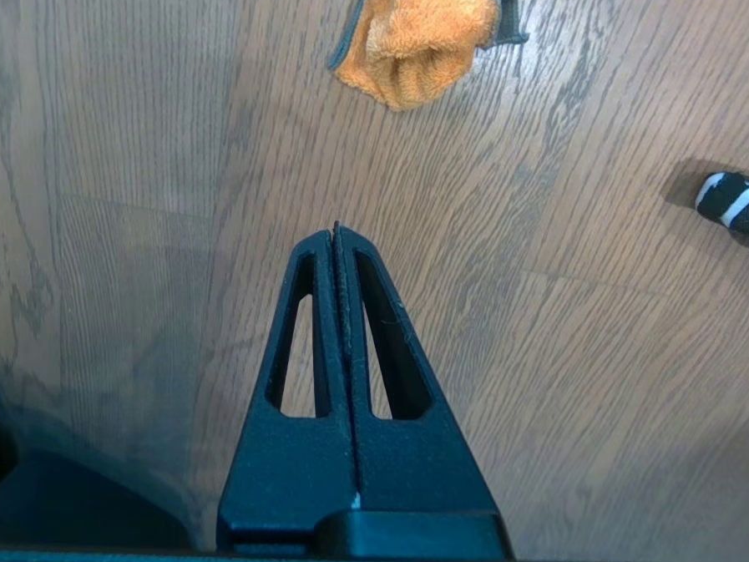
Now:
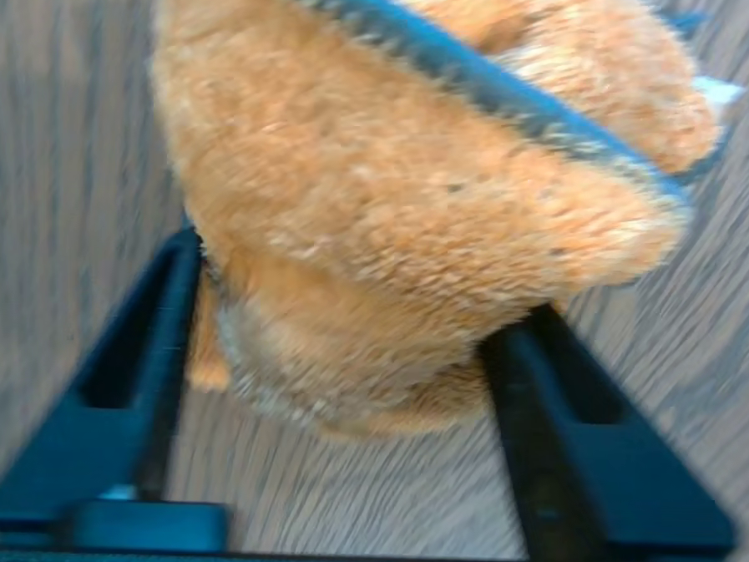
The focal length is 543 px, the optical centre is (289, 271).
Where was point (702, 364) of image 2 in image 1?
[564, 68]
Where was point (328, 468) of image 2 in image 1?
[407, 138]
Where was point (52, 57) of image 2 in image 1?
out of view
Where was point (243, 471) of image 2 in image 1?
[367, 142]
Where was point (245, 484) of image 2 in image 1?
[367, 151]
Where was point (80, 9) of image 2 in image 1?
out of view
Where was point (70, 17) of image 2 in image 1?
out of view
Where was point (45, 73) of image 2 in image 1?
out of view
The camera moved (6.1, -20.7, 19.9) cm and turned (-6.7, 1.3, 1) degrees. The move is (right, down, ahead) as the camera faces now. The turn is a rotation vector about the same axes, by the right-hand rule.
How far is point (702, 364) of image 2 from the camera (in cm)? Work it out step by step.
In image 1: (564, 68)
Lens distortion: small
With the camera's turn undone = (564, 68) rotated by (6.7, -1.3, -1) degrees = (559, -10)
Parallax in y = -10 − 364 = -374 px
Pixels from centre = -10 − 271 = -281 px
Depth = (focal length × move down − pixels from centre × move ahead) / parallax = (543 × (-20.7) − (-281) × 19.9) / (-374) = (-11240.1 − (-5591.9)) / (-374) = -5648.2 / (-374) = 15.1 cm
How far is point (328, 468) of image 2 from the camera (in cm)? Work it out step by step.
In image 1: (407, 138)
Lens distortion: small
With the camera's turn undone = (407, 138) rotated by (6.7, -1.3, -1) degrees = (395, 67)
Parallax in y = 67 − 468 = -401 px
Pixels from centre = 67 − 271 = -204 px
Depth = (focal length × move down − pixels from centre × move ahead) / parallax = (543 × (-20.7) − (-204) × 19.9) / (-401) = (-11240.1 − (-4059.6)) / (-401) = -7180.5 / (-401) = 17.9 cm
